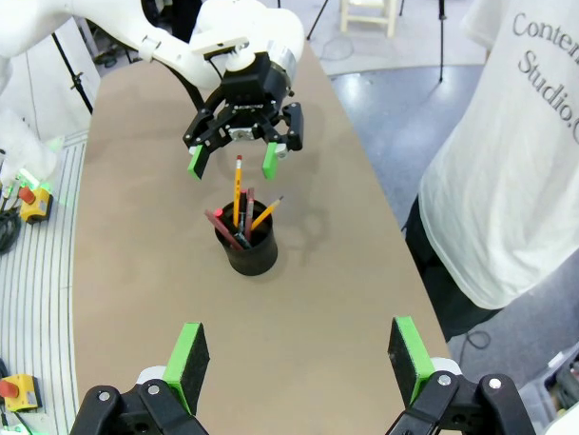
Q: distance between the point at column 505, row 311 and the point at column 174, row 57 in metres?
1.60m.
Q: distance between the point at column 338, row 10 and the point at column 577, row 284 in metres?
2.84m.
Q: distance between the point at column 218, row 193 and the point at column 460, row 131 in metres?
0.45m.
